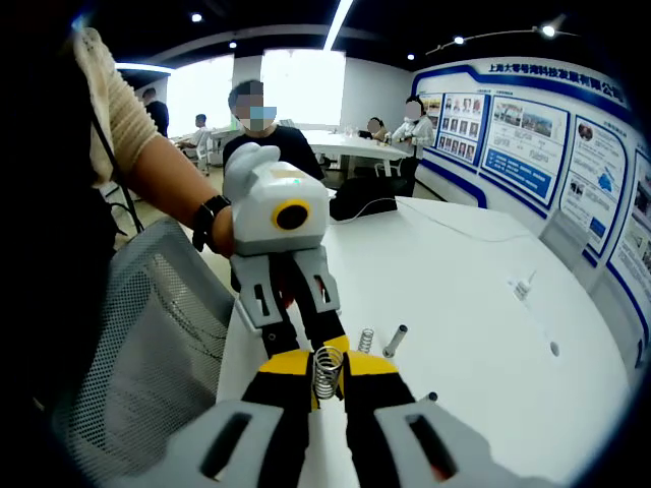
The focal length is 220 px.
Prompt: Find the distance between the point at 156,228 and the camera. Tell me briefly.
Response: Estimated at 0.20 m.

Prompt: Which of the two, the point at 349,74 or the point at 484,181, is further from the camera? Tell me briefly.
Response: That's the point at 349,74.

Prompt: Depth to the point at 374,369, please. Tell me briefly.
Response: Somewhere near 0.08 m.

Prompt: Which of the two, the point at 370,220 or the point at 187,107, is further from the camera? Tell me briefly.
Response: The point at 187,107 sits farther back.

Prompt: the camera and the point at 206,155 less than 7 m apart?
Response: Yes.

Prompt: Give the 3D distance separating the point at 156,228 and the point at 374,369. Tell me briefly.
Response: It comes to 0.27 m.

